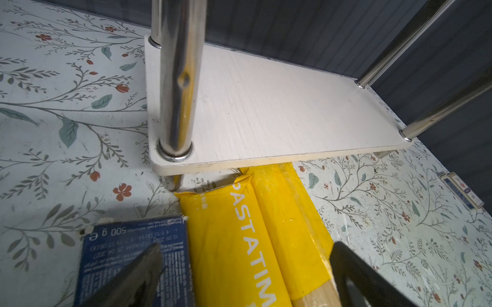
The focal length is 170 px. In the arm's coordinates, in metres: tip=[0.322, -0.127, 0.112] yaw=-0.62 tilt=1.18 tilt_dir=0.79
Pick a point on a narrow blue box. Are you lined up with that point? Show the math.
Narrow blue box: pixel (115, 242)
Going straight down, the gripper lands at: (216, 269)
Offset right in the picture ~ -0.080 m
Offset up in the picture ~ 0.012 m
Picture right, in the arm's axes = (cos(yaw), sin(yaw)) = (cos(-0.62), sin(-0.62)) = (0.814, -0.581)
Picture up, in the arm's axes = (-sin(yaw), cos(yaw)) = (0.581, 0.814)
Move = offset right * picture right + offset up * picture up = -0.080 * (0.814, -0.581) + 0.012 * (0.581, 0.814) = (-0.058, 0.056) m
Target = tip + move = (0.322, -0.127) + (-0.058, 0.056) = (0.264, -0.071) m
Length of the move = sqrt((-0.058)**2 + 0.056**2) = 0.081 m
Lined up (within 0.02 m)? 0.081 >= 0.02, so no
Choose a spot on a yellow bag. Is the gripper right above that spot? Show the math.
Yellow bag: pixel (234, 265)
Going straight down, the gripper lands at: (216, 269)
Offset right in the picture ~ 0.016 m
Offset up in the picture ~ 0.003 m
Picture right, in the arm's axes = (cos(yaw), sin(yaw)) = (cos(-0.62), sin(-0.62)) = (0.814, -0.581)
Picture up, in the arm's axes = (-sin(yaw), cos(yaw)) = (0.581, 0.814)
Move = offset right * picture right + offset up * picture up = 0.016 * (0.814, -0.581) + 0.003 * (0.581, 0.814) = (0.015, -0.007) m
Target = tip + move = (0.322, -0.127) + (0.015, -0.007) = (0.337, -0.134) m
Length of the move = sqrt(0.015**2 + (-0.007)**2) = 0.017 m
Lined up (within 0.02 m)? 0.017 < 0.02, so yes
